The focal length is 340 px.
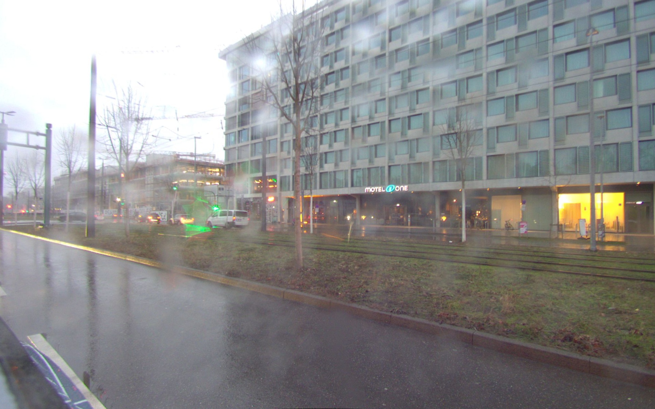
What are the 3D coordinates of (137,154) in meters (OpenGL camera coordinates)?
(-8.10, 2.07, -14.91)

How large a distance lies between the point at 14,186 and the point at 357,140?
38.0 m

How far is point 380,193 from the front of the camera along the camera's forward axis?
42.8 metres

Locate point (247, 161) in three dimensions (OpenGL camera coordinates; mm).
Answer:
(-14273, 7757, -64801)

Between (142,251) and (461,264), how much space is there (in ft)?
33.5

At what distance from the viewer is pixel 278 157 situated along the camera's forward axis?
2197 inches

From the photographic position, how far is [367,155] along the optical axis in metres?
44.6

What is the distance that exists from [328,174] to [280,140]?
11903mm

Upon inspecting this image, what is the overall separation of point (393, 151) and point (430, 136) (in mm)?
4978

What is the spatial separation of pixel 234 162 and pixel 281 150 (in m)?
15.8

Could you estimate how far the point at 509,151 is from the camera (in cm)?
3342

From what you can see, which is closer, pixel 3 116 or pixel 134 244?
pixel 134 244

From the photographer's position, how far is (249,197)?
6398 centimetres

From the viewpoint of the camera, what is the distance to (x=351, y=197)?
160 feet

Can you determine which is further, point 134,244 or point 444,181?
point 444,181

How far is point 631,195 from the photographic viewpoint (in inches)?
1147

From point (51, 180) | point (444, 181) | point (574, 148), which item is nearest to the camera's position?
point (51, 180)

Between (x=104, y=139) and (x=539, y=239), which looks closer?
(x=104, y=139)

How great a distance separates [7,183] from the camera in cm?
3369

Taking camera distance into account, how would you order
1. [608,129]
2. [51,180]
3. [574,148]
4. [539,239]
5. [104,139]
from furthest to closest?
[574,148]
[608,129]
[539,239]
[51,180]
[104,139]

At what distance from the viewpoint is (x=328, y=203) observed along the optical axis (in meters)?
51.3

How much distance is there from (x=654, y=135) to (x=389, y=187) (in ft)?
77.8

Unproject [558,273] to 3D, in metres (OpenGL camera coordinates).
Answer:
(4.89, -1.42, -7.06)
